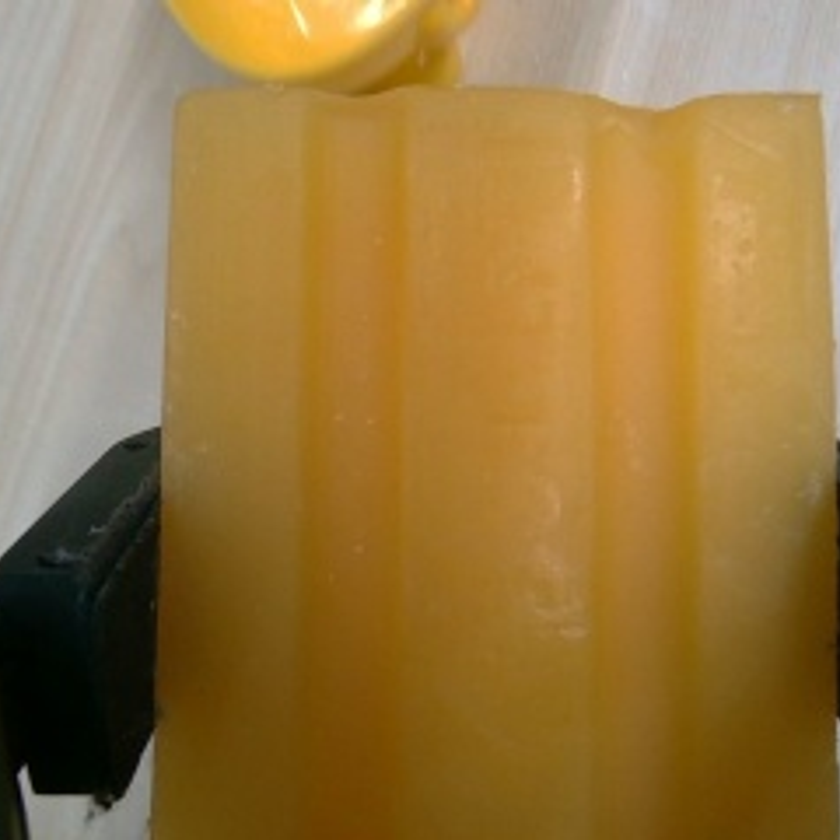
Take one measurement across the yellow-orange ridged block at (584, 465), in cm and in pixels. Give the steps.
Real span ≈ 6.6 cm
Edges: (166, 465), (831, 465)
Apparent span = 831 − 166 = 665 px
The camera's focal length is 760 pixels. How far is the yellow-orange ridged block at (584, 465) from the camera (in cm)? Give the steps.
Depth = focal length × real span / apparent span = 760 × 6.6 / 665 = 7.5 cm
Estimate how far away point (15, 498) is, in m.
0.194
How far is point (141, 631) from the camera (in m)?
0.074
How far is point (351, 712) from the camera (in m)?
0.073
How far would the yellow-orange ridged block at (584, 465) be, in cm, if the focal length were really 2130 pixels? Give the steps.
Depth = focal length × real span / apparent span = 2130 × 6.6 / 665 = 21.1 cm
